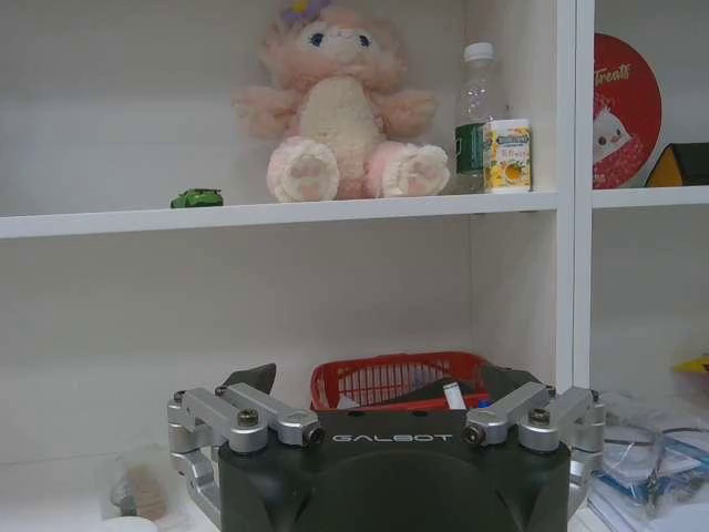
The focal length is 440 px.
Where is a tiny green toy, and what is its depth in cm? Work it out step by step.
Location: (193, 198)
Edge pixels: (177, 198), (222, 198)
Size in the image = 222 − 177 = 45 px
Real size ≈ 5.2 cm
Depth = focal length × real size / size in the image = 440 × 5.2 / 45 = 50.8 cm
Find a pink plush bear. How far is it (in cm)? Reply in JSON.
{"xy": [336, 105], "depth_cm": 51.8}
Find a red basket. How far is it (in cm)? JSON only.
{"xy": [372, 381], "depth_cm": 67.6}
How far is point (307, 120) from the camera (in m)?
0.52
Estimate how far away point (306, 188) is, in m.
0.44
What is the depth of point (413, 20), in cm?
62.8
